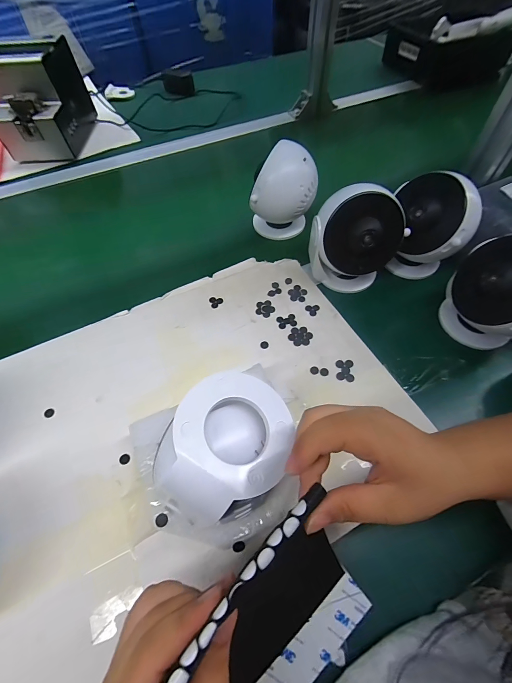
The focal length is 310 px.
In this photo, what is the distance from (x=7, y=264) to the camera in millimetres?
1145

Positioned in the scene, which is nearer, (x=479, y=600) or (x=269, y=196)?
(x=479, y=600)

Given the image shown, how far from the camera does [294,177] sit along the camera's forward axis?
417 mm

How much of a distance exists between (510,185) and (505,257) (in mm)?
215

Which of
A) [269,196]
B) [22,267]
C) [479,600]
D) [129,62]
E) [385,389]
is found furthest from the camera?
[22,267]

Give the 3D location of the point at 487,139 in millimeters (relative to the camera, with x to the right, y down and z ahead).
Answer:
(314, -274, 411)

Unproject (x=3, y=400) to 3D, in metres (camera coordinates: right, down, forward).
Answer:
(-0.283, 0.067, 0.351)

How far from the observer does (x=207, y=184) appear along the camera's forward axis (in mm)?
1158

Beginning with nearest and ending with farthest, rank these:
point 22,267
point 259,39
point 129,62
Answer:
1. point 129,62
2. point 259,39
3. point 22,267

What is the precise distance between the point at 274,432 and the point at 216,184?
3.784 ft

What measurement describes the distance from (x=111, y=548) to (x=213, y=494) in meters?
0.16

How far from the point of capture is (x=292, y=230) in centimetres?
50.1

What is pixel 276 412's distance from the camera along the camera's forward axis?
0.23 meters

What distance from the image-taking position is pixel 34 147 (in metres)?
0.61

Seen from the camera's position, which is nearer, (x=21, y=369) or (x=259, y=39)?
(x=21, y=369)

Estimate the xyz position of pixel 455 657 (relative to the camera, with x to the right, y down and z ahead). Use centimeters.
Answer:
(13.0, 20.6, 19.9)

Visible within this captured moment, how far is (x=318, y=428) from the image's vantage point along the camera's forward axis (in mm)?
168

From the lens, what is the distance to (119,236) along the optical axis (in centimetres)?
120.5

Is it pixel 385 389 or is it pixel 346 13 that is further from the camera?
pixel 346 13

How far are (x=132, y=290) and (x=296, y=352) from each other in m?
1.14

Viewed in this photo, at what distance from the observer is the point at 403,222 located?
0.37 m

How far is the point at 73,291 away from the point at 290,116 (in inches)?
41.91

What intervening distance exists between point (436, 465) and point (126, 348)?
13.41 inches
